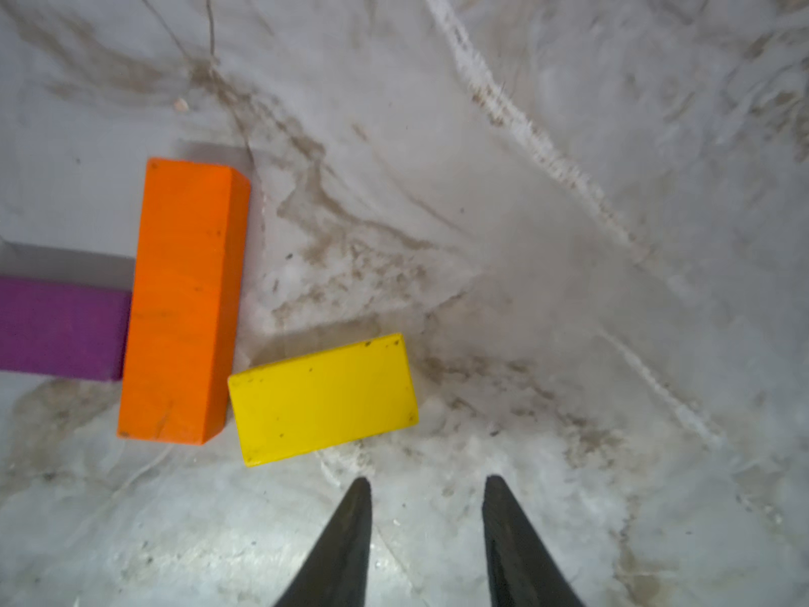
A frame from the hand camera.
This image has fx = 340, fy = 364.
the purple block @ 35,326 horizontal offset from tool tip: Left by 12.9 centimetres
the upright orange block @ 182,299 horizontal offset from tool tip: Left by 8.4 centimetres
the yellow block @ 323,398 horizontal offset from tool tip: Left by 3.7 centimetres
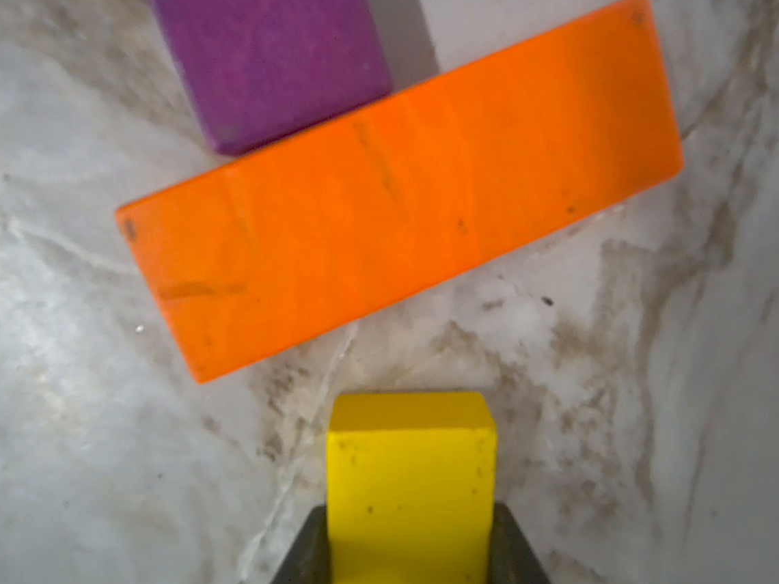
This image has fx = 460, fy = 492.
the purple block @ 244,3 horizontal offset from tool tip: Left by 2.4 centimetres
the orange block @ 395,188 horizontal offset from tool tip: Left by 0.3 centimetres
